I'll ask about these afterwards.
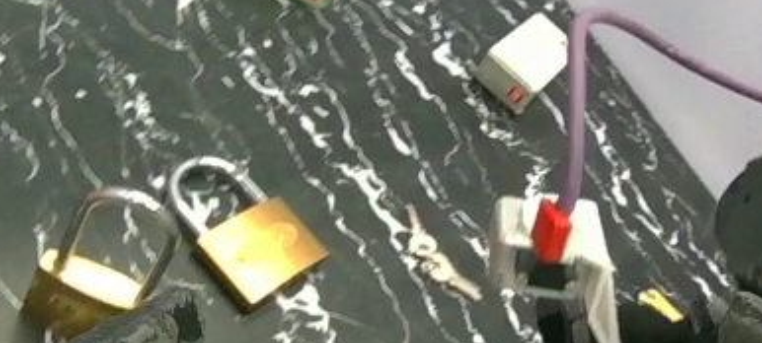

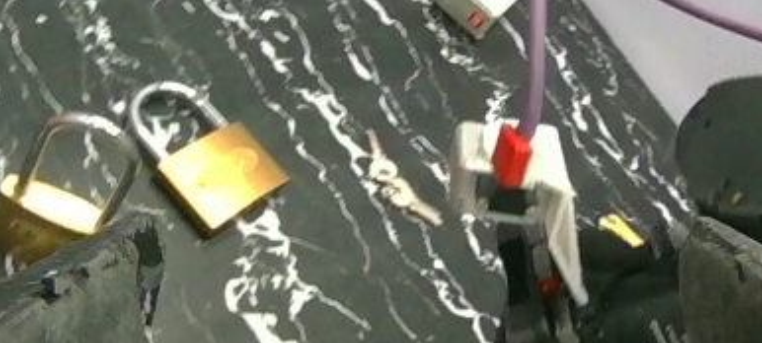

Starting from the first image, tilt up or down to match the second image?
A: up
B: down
B: down
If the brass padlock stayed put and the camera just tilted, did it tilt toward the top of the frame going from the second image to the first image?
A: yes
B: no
A: yes
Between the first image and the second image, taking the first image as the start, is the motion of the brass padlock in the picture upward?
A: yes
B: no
A: yes
